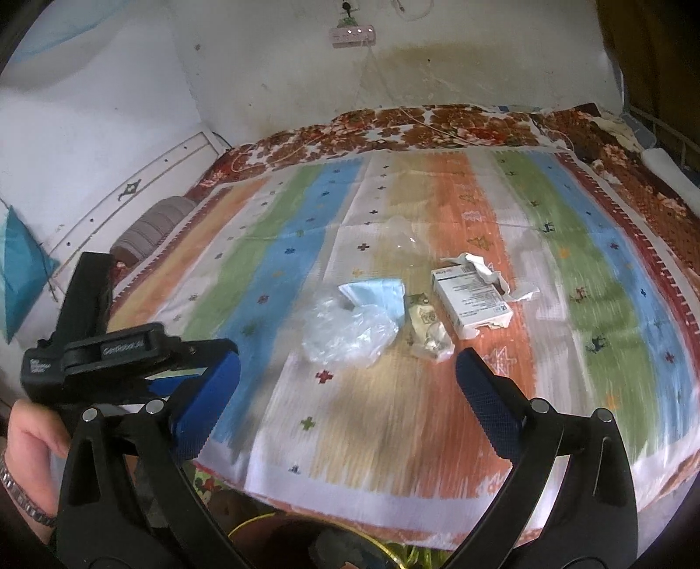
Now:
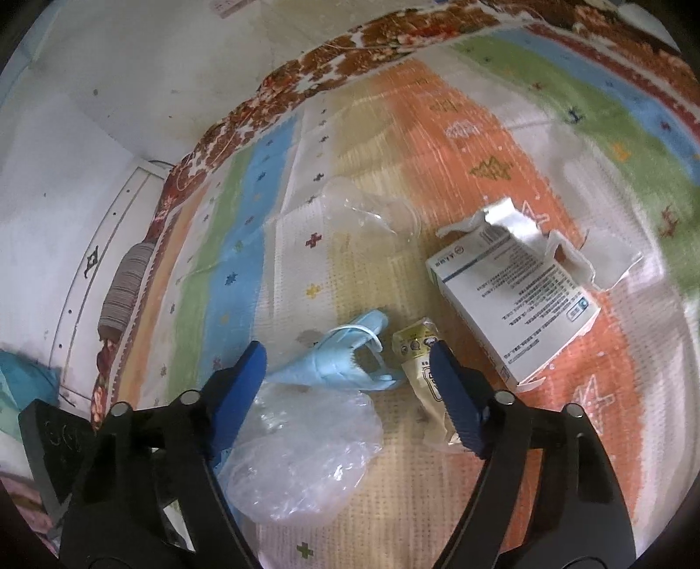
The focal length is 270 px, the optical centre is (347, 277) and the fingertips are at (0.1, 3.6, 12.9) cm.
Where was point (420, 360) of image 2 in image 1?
[419, 307]
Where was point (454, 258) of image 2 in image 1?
[445, 273]
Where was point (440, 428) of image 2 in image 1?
[420, 343]
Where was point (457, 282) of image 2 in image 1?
[444, 282]
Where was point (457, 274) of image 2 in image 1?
[445, 279]
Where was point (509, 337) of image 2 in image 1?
[463, 308]
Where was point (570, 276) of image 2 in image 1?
[500, 296]
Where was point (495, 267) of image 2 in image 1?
[464, 281]
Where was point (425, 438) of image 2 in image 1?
[410, 351]
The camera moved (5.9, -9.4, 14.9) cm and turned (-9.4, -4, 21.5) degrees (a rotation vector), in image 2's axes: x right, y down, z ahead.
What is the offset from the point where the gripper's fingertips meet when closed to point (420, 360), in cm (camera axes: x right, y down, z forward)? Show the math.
In image 1: (419, 307)
Lens distortion: small
Corrected for the turn = (419, 307) rotated by (9.4, 4, -21.5) degrees = (437, 231)
Shift in y = 231 - 360 = -129 px
Pixels from centre = 231 - 277 = -46 px
Depth = (focal length · move down - pixels from centre · move ahead) / shift = (270 · (-9.4) - (-46) · 14.9) / (-129) = (-2538 - (-685.4)) / (-129) = -1852.6 / (-129) = 14.4 cm
Right of the camera ≈ 4.2 cm
Down from the camera ≈ 4.7 cm
From the fingertips = (right, down, depth) - fingertips = (4.2, 4.7, 14.4) - (0.1, 3.6, 12.9) = (4.1, 1.1, 1.5) cm
Between the fingers? maybe
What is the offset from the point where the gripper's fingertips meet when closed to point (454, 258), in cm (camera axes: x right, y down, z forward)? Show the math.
In image 1: (445, 273)
Lens distortion: small
Corrected for the turn = (445, 273) rotated by (9.4, 4, -21.5) degrees = (452, 187)
Shift in y = 187 - 258 = -71 px
Pixels from centre = 187 - 277 = -90 px
Depth = (focal length · move down - pixels from centre · move ahead) / shift = (270 · (-9.4) - (-90) · 14.9) / (-71) = (-2538 - (-1341)) / (-71) = -1197 / (-71) = 16.9 cm
Right of the camera ≈ 7.1 cm
Down from the camera ≈ -1.3 cm
From the fingertips = (right, down, depth) - fingertips = (7.1, -1.3, 16.9) - (0.1, 3.6, 12.9) = (7.0, -4.9, 4.0) cm
Between the fingers? no
